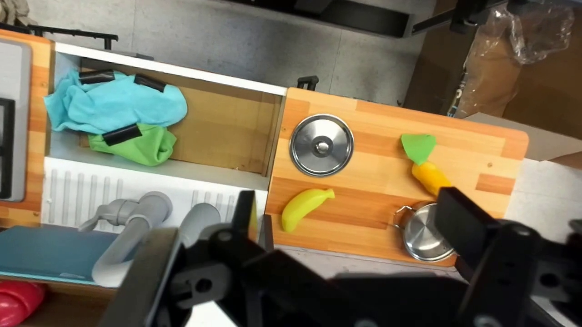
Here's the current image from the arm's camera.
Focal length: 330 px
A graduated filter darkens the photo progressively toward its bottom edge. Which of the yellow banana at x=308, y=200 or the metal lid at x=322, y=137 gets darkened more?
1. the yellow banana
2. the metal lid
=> 1. the yellow banana
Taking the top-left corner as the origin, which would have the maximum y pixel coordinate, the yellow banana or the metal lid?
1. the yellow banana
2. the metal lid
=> 1. the yellow banana
